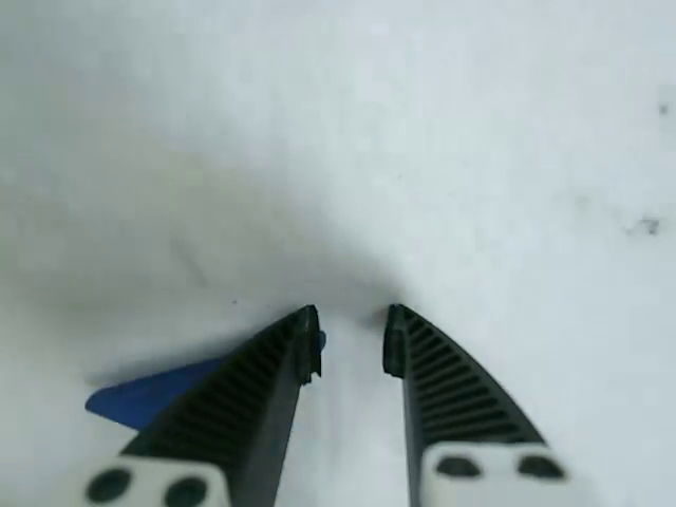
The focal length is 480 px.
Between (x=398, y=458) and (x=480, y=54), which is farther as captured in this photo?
(x=398, y=458)

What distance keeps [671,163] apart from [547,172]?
0.03m

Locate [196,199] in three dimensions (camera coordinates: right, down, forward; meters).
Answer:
(-0.036, -0.013, 0.128)

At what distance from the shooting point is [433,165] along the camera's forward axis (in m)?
0.13

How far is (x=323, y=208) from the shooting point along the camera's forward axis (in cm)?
13.1

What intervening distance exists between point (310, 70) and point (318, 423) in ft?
0.35

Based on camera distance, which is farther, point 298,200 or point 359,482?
point 359,482

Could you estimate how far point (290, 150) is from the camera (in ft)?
0.41

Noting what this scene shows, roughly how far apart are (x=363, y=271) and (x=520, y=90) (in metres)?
0.06

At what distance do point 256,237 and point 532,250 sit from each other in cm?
7.9

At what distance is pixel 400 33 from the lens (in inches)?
4.61

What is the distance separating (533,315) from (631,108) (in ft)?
0.21

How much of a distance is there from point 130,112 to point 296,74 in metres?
0.04

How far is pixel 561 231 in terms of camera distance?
0.450 ft

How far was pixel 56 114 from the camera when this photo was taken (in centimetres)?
11.8

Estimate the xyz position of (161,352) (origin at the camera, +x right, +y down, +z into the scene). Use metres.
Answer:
(-0.051, 0.031, 0.143)

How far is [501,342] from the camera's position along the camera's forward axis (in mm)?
148

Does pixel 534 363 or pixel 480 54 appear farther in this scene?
pixel 534 363

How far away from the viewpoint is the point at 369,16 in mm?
116

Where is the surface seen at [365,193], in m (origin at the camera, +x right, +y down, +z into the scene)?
(0.009, -0.014, 0.130)

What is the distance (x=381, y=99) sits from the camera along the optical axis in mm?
122
